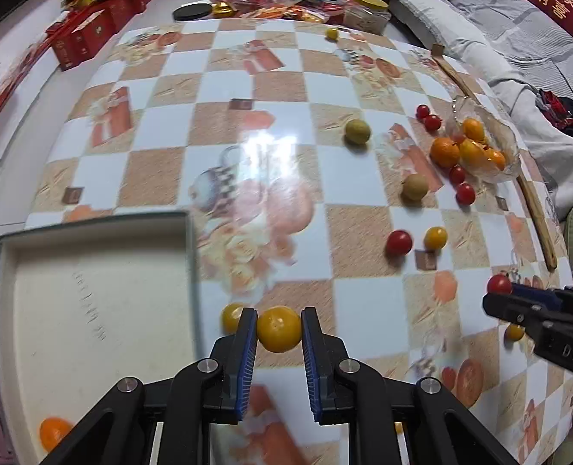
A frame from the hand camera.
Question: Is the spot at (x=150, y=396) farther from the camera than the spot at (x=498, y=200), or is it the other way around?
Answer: The spot at (x=498, y=200), by depth.

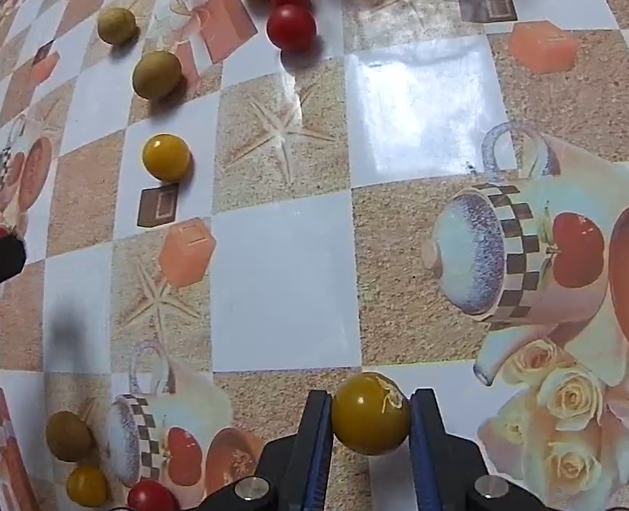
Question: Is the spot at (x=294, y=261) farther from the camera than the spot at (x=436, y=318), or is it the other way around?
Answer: The spot at (x=294, y=261), by depth.

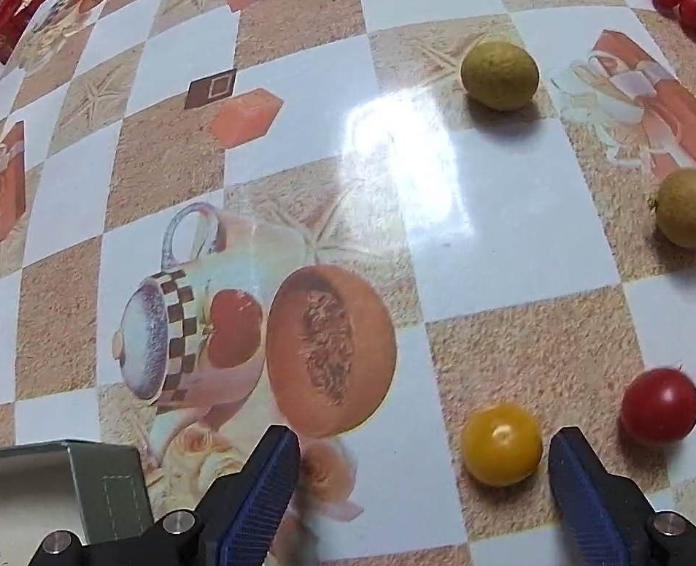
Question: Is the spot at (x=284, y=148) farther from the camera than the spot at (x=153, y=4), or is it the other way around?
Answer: The spot at (x=153, y=4), by depth.

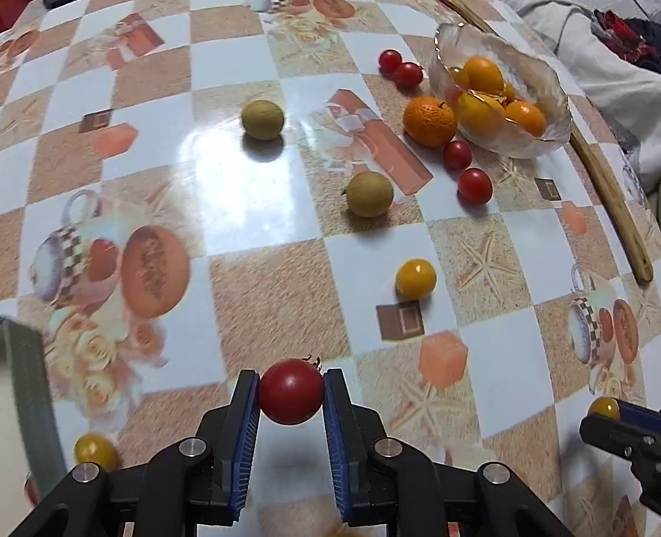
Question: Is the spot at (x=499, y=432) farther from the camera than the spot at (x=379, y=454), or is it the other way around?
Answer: The spot at (x=499, y=432), by depth.

